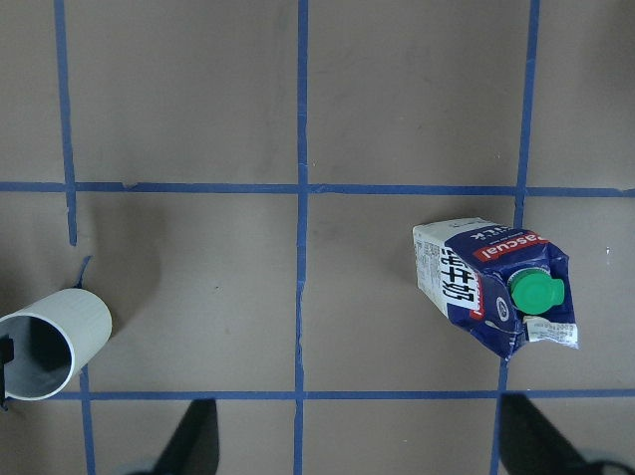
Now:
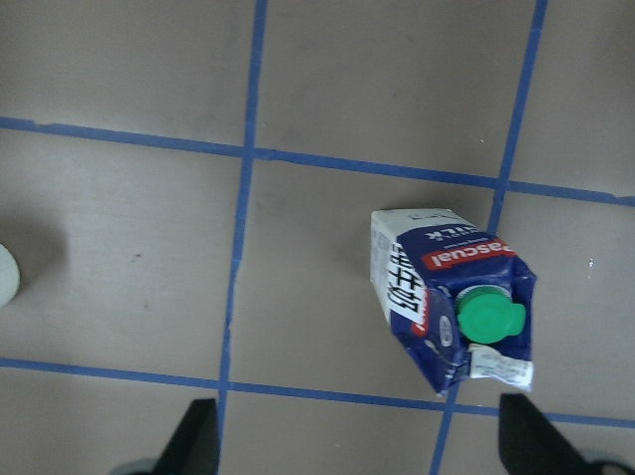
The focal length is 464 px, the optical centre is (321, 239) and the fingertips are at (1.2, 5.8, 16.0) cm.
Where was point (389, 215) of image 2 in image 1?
[430, 227]
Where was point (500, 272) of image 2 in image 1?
[539, 256]
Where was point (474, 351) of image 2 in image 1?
[528, 322]
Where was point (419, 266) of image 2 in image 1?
[472, 260]
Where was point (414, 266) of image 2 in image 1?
[466, 262]
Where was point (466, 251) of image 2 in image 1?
[508, 244]
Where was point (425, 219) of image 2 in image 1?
[464, 226]
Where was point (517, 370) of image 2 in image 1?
[566, 332]
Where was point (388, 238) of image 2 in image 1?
[436, 245]
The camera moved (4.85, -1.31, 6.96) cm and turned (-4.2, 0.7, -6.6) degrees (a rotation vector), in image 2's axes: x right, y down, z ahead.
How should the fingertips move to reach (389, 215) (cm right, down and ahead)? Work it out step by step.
Same point in image 1: (430, 227)
Lens distortion: small
With the camera's turn undone = (430, 227) rotated by (4.2, -0.7, 6.6) degrees = (427, 205)
Shift in x = 427 - 389 = 38 px
Pixels from centre = 427 - 321 = 106 px
Depth = (focal length * move right - pixels from centre * move ahead) / shift = (464 * 4.85 - 106 * 6.96) / 38 = (2250.4 - 737.76) / 38 = 1512.64 / 38 = 39.8 cm
Right of the camera = (x - centre x) * depth / focal length = (389 - 321) * 39.8 / 464 = 5.8 cm
Down from the camera = (y - centre y) * depth / focal length = (215 - 239) * 39.8 / 464 = -2.1 cm
From the fingertips = (right, down, depth) - fingertips = (5.8, -2.1, 39.8) - (1.2, 5.8, 16.0) = (4.6, -7.9, 23.8) cm
Between the fingers? no
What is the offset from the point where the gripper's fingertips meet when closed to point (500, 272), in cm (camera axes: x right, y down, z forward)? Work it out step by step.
Same point in image 1: (539, 256)
Lens distortion: small
With the camera's turn undone = (539, 256) rotated by (4.2, -0.7, 6.6) degrees = (530, 246)
Shift in x = 530 - 500 = 30 px
Pixels from centre = 530 - 321 = 209 px
Depth = (focal length * move right - pixels from centre * move ahead) / shift = (464 * 4.85 - 209 * 6.96) / 30 = (2250.4 - 1454.64) / 30 = 795.76 / 30 = 26.5 cm
Right of the camera = (x - centre x) * depth / focal length = (500 - 321) * 26.5 / 464 = 10.2 cm
Down from the camera = (y - centre y) * depth / focal length = (272 - 239) * 26.5 / 464 = 1.9 cm
From the fingertips = (right, down, depth) - fingertips = (10.2, 1.9, 26.5) - (1.2, 5.8, 16.0) = (9.0, -3.9, 10.5) cm
Between the fingers? no
